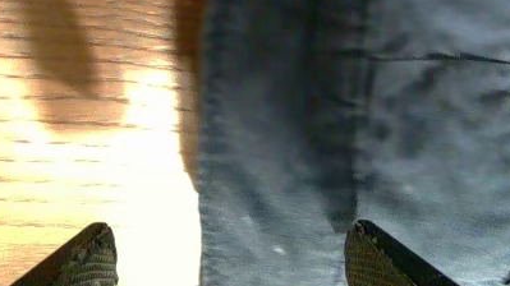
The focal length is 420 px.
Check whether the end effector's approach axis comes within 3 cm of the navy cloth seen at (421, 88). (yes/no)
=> No.
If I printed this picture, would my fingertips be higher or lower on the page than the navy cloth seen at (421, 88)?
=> Lower.
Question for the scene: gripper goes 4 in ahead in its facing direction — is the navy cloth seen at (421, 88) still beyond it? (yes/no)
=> No.
